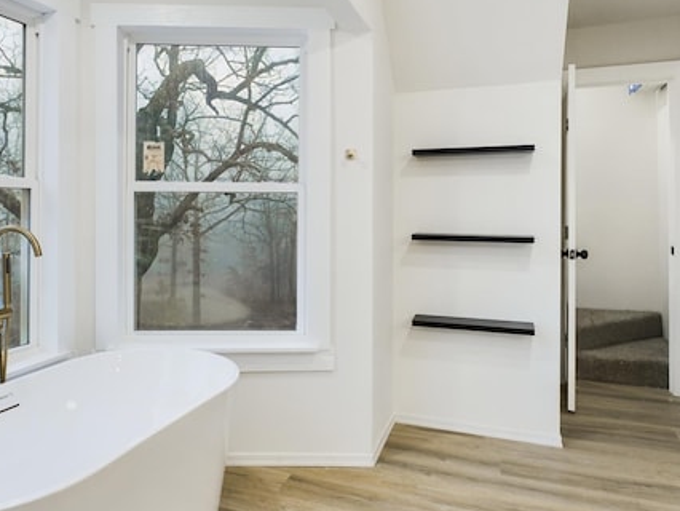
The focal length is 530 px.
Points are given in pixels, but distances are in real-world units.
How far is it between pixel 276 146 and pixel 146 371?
3.94 ft

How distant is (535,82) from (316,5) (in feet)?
3.93

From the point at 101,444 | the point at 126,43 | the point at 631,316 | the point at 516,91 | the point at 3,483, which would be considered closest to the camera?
the point at 3,483

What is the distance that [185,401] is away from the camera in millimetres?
2138

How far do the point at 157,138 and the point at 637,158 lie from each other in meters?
4.07

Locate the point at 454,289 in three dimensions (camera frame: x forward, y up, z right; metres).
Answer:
(2.99, -0.18, 0.62)

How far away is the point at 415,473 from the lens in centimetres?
250

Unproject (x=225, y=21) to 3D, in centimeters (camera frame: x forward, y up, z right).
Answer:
(234, 107, -53)

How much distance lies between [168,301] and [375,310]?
3.31 feet

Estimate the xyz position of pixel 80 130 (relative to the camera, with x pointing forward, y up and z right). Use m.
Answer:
(2.31, 0.58, -1.20)

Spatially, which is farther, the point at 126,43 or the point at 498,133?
the point at 498,133

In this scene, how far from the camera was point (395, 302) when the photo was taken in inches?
119

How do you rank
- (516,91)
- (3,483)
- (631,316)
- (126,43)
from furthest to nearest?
(631,316) > (516,91) > (126,43) > (3,483)

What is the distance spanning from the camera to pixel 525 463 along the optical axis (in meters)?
2.65

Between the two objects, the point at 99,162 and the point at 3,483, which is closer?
the point at 3,483

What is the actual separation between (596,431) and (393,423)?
3.57 ft

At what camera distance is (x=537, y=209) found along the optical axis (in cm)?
285

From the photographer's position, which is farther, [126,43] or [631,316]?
[631,316]

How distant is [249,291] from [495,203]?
1.39 m

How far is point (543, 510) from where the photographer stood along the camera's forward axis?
7.36ft

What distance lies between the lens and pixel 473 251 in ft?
9.69

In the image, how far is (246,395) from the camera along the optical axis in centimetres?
249

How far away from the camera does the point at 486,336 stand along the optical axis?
295 cm
